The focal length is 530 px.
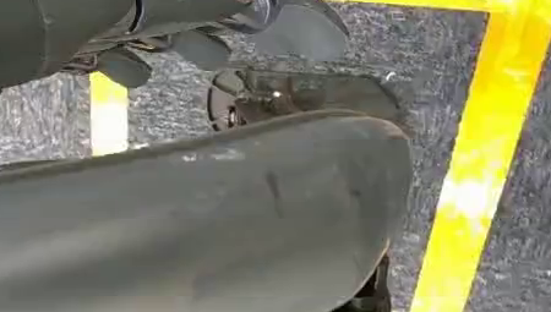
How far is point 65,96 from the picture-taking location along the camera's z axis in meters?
0.836

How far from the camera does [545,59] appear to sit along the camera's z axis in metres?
0.650

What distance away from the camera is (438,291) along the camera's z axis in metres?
0.773

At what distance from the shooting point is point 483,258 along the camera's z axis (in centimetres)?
74.4

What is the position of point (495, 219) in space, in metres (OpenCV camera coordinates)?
(0.279, 0.083, 0.724)

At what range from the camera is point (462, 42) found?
0.665 m

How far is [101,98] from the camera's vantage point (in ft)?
2.696

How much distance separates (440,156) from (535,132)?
108mm

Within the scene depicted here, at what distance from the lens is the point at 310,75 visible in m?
0.720

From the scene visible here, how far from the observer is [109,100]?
81.8cm

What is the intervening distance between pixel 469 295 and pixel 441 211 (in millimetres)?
130

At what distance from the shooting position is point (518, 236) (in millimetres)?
723

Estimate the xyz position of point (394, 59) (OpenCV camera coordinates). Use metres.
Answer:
(0.144, -0.119, 0.691)

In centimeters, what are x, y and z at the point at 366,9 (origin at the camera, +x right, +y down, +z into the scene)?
(10.8, -18.0, 68.2)
